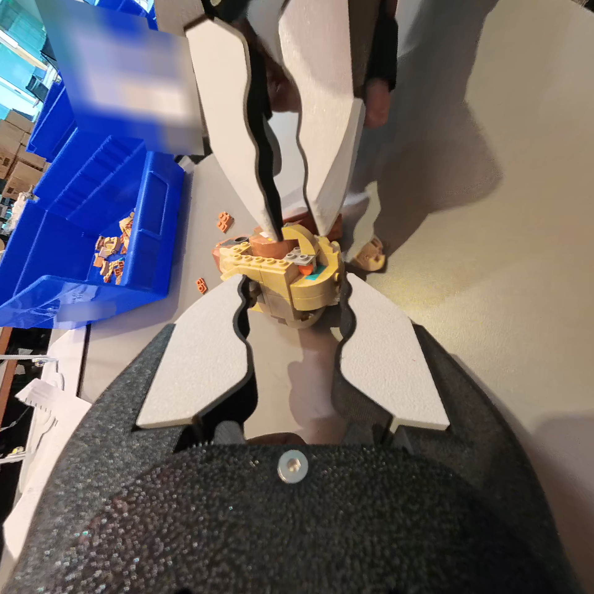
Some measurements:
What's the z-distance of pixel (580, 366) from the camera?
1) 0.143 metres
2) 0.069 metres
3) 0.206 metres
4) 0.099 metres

4

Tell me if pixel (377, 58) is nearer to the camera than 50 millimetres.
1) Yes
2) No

2

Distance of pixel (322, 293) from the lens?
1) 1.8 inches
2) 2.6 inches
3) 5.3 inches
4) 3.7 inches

3

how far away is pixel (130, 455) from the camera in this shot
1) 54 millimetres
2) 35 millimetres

1

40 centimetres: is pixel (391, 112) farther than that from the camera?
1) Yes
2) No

2

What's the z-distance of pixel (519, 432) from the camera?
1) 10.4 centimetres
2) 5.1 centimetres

1

